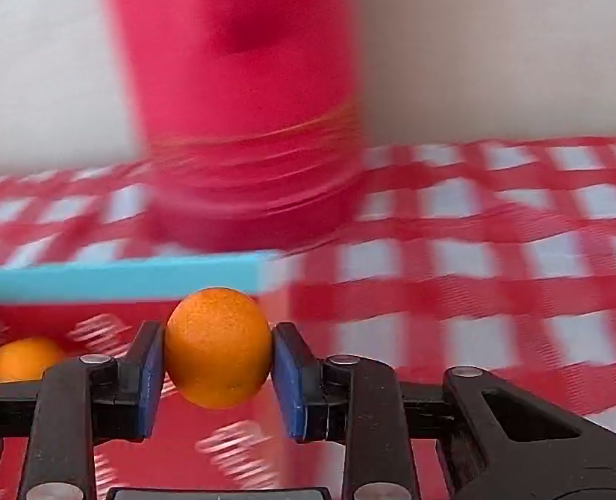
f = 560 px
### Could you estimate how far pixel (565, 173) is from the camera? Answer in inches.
14.4 in

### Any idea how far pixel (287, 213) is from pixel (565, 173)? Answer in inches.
8.1 in

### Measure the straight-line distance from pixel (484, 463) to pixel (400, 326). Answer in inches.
7.8 in

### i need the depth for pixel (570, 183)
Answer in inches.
14.0 in

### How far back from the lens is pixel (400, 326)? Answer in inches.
10.7 in

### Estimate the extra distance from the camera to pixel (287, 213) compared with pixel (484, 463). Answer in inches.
9.4 in

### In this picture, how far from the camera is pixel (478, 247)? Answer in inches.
12.3 in

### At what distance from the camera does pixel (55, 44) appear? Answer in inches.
16.2 in

